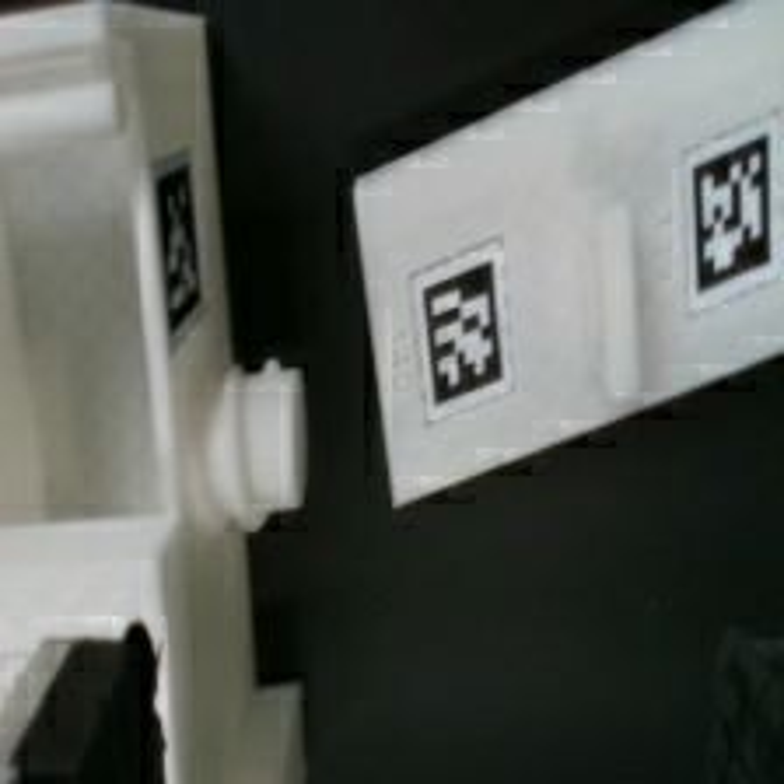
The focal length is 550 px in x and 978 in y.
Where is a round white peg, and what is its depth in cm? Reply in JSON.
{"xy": [264, 439], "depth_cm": 13.4}
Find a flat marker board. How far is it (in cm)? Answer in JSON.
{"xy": [561, 299], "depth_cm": 15.4}
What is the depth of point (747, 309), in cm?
15.5
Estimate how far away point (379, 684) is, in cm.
18.9
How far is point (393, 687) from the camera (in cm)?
19.0
